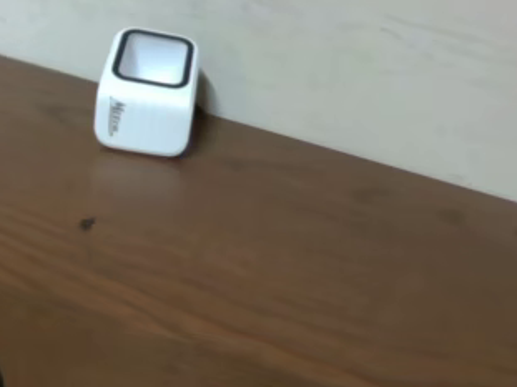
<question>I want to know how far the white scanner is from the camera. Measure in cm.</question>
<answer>49.0 cm.</answer>
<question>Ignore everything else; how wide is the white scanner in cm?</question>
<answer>8.9 cm.</answer>
